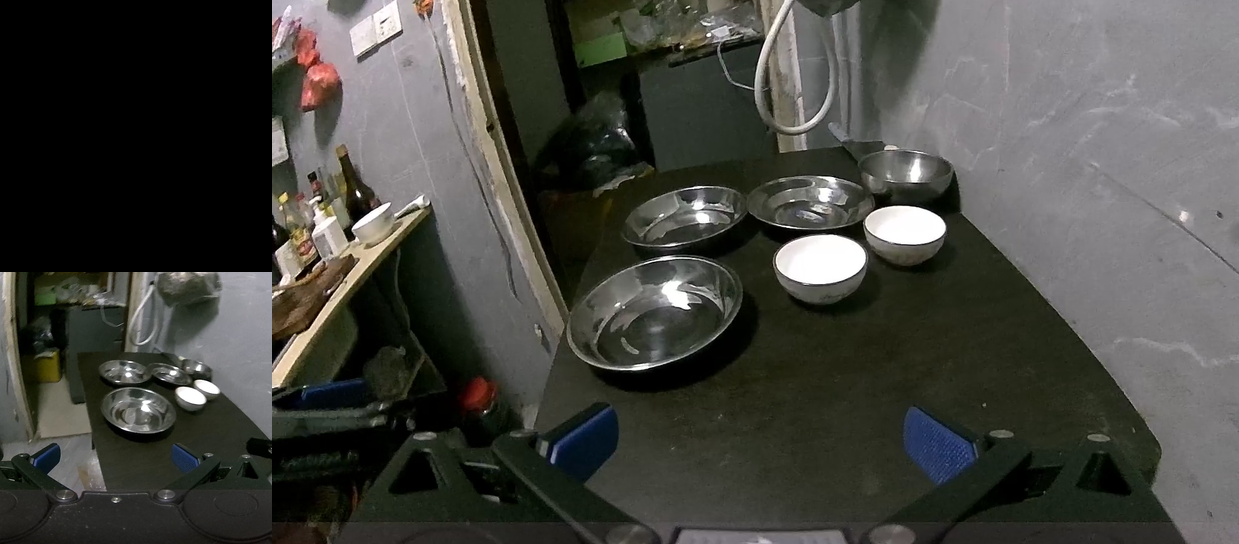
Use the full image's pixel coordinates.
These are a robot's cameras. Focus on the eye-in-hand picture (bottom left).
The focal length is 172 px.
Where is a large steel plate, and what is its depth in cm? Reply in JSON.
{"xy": [138, 412], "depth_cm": 38.4}
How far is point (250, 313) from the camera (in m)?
0.366
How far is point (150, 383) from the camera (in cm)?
52.7
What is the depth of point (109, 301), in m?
1.289
